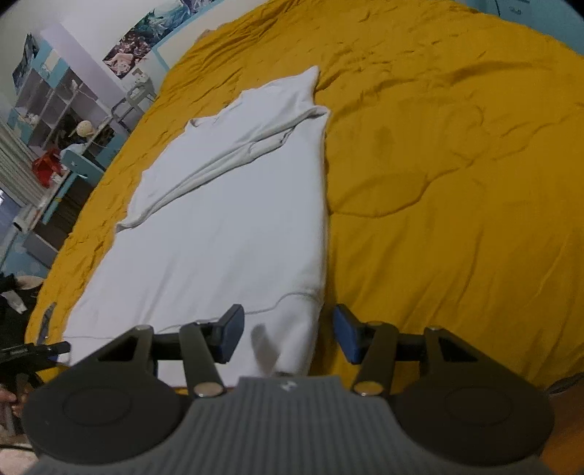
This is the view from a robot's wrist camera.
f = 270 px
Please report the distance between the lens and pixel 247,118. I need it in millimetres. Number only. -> 502
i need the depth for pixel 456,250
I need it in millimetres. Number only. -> 145
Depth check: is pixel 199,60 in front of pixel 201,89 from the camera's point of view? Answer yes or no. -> no
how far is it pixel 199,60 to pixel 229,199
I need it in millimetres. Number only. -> 1573
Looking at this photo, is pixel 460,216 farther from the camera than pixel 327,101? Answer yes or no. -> no
